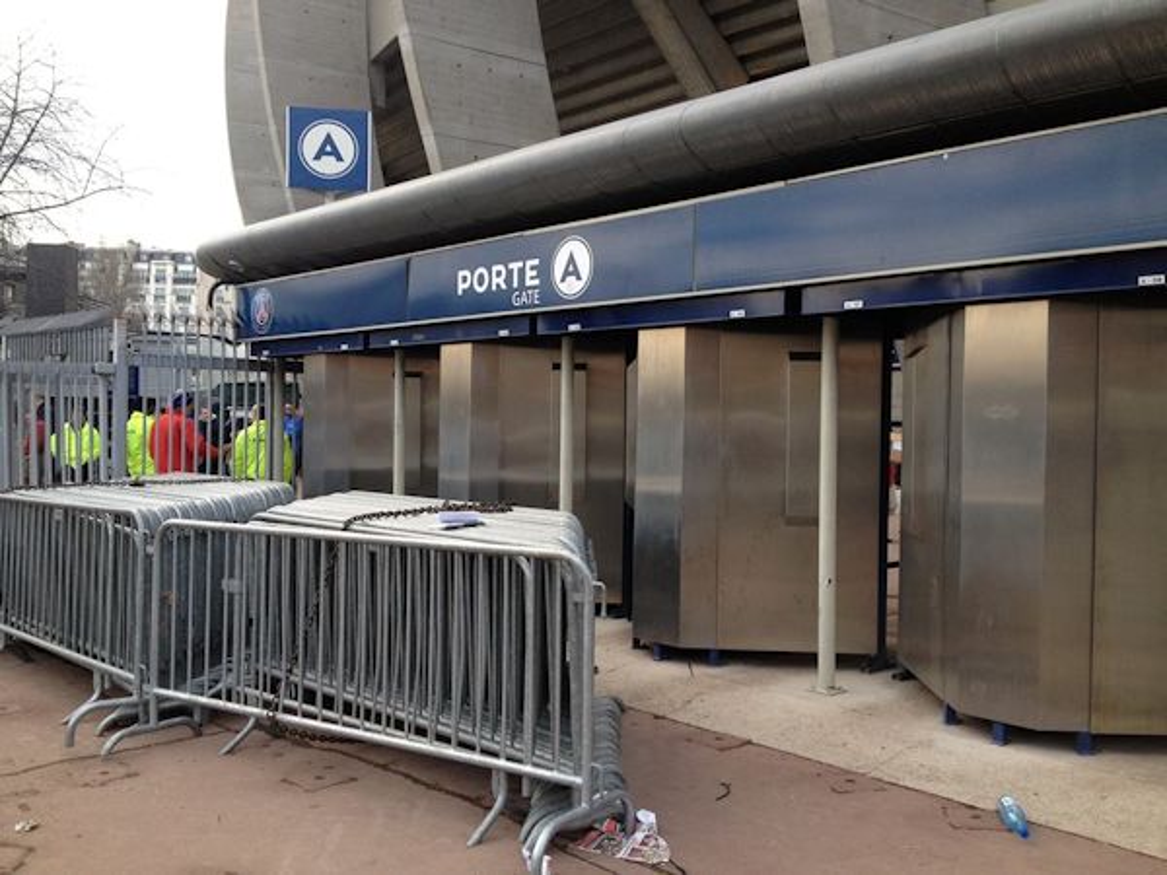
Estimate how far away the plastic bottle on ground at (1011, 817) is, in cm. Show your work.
Endpoints: (1006, 795), (1023, 839)
Actual span ≈ 19.0 cm
Span in the image = √((1023 − 1006)² + (839 − 795)²) = 47 px
Focal length ≈ 1010 px
Distance from the camera = focal length × actual span / span in the image = 1010 × 19.0 / 47 = 408.3 cm
